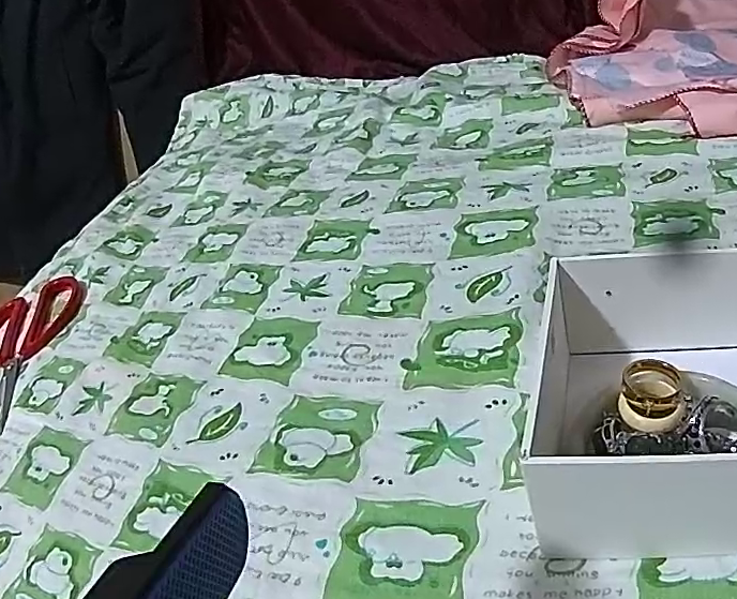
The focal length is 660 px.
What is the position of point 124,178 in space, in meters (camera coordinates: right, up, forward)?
(-0.353, 0.168, 0.886)

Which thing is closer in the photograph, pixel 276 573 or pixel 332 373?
pixel 276 573

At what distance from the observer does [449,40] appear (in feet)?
1.965

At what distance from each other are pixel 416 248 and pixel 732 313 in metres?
0.173

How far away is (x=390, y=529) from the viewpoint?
0.666ft

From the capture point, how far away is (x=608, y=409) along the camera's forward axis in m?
0.212

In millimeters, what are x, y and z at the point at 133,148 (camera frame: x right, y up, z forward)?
(-332, 203, 857)

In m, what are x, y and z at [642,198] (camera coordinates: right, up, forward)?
(0.145, 0.055, 0.328)

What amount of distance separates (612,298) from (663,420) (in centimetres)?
5.2

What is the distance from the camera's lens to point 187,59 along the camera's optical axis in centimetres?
78.1

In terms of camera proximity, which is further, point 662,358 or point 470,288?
point 470,288

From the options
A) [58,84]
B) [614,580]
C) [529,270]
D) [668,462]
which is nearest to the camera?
[668,462]

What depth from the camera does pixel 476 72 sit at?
55.7 cm

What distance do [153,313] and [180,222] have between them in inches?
4.97

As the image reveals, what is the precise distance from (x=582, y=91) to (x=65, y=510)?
40.6 cm

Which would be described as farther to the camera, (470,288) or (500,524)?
(470,288)

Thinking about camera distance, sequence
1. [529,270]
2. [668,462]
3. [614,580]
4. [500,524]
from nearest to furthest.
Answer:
1. [668,462]
2. [614,580]
3. [500,524]
4. [529,270]

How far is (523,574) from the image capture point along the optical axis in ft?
0.575

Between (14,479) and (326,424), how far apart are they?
0.164 m

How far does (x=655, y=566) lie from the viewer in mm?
163

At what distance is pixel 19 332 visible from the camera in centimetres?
40.2

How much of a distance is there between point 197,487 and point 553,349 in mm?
144

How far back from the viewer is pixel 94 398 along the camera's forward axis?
313 millimetres
